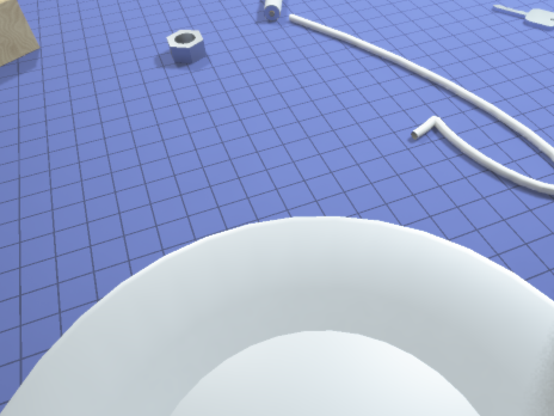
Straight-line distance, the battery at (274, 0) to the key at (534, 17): 0.218 m.
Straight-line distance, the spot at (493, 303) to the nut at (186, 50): 0.277 m.
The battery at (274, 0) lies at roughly 0.388 m from the camera.
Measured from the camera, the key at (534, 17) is 0.370 m away.
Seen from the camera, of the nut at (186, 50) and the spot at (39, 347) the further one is the nut at (186, 50).
